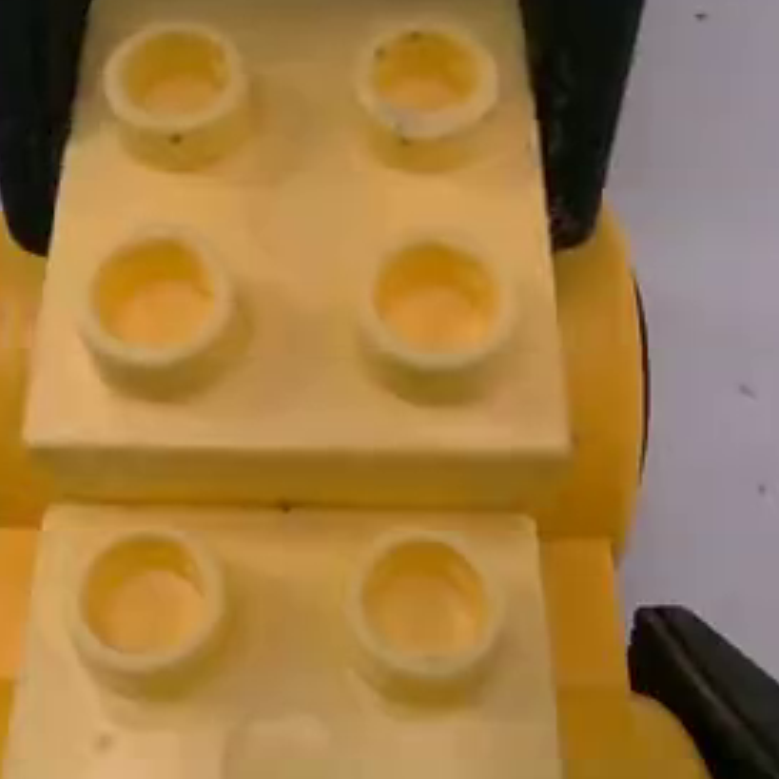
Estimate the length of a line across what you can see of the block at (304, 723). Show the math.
Real size ≈ 3.1 cm
Endpoints: (12, 723), (555, 723)
Size in the image = 555 - 12 = 543 px
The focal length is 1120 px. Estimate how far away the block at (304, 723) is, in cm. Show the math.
Distance = focal length · real size / size in the image = 1120 · 3.1 / 543 = 6.4 cm
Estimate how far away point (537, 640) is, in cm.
6.6
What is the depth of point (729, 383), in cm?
12.2
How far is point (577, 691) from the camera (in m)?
0.08
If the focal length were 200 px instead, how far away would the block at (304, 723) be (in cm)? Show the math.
Distance = focal length · real size / size in the image = 200 · 3.1 / 543 = 1.1 cm
